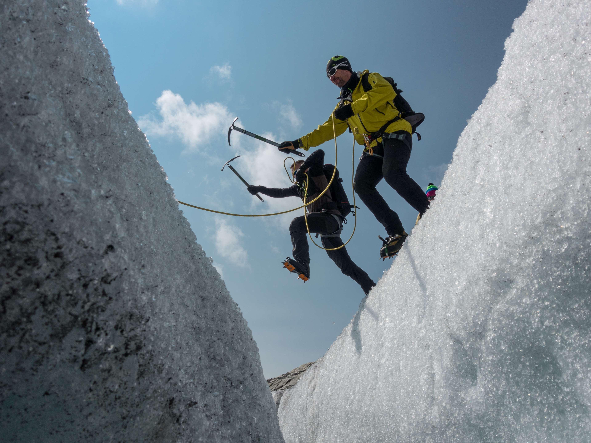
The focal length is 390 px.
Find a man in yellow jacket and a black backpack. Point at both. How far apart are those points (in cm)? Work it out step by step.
Man in yellow jacket: at (377, 142), depth ≈ 336.4 cm
Black backpack: at (399, 106), depth ≈ 332.8 cm
Difference in the image plane ≈ 35.3 cm
Depth difference = 336.4 − 332.8 = 3.6 cm
Distance = √(difference in the image plane² + depth difference²) = √(35.3² + 3.6²) = 35.5 cm
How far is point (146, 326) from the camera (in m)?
1.38
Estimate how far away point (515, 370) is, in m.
1.60
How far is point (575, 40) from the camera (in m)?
1.58
